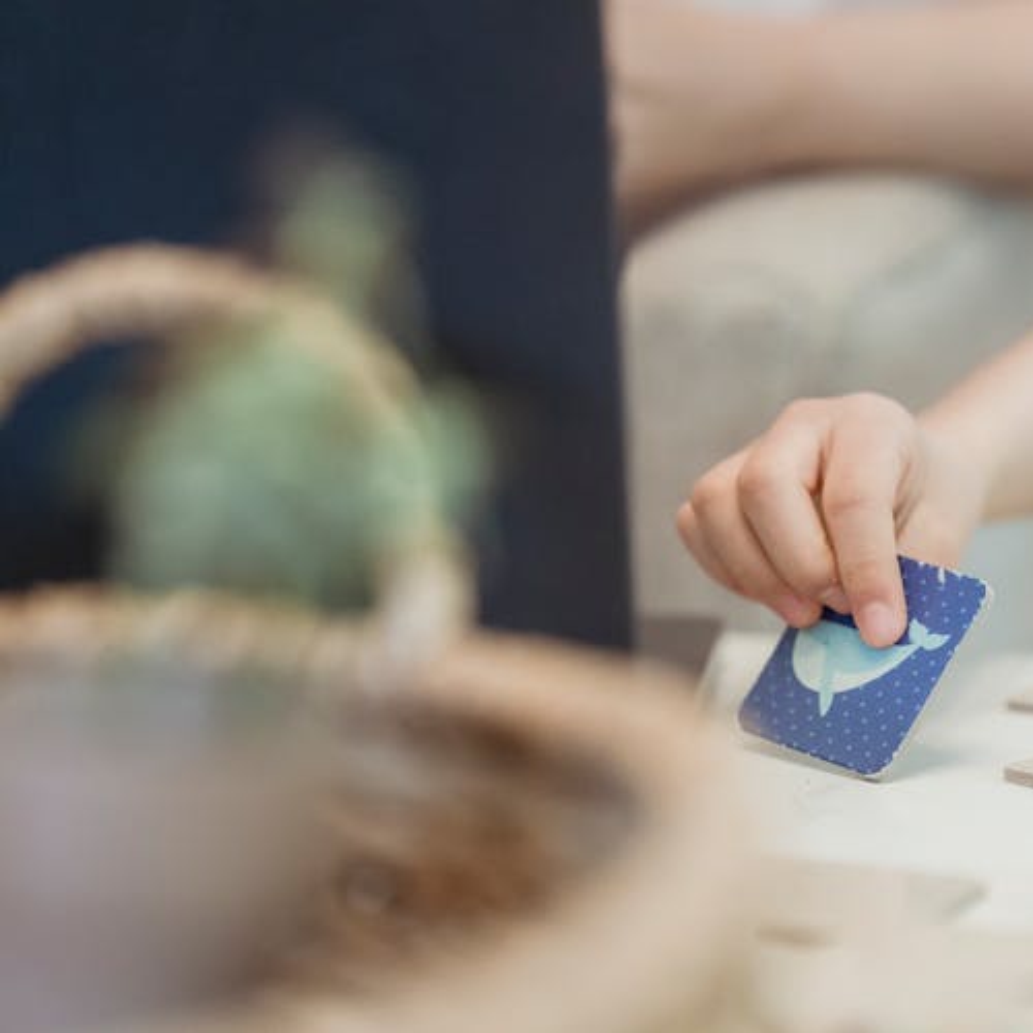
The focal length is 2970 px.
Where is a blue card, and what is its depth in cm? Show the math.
Location: (862, 676)
Edge pixels: (771, 740), (986, 585)
Apparent size = sqrt((986 - 771)^2 + (740 - 585)^2) = 265 px
Physical size ≈ 5.8 cm
Depth = focal length * physical size / apparent size = 2970 * 5.8 / 265 = 65.0 cm
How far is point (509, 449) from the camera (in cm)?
64.1
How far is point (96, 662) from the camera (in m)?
0.50
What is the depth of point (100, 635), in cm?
50.2
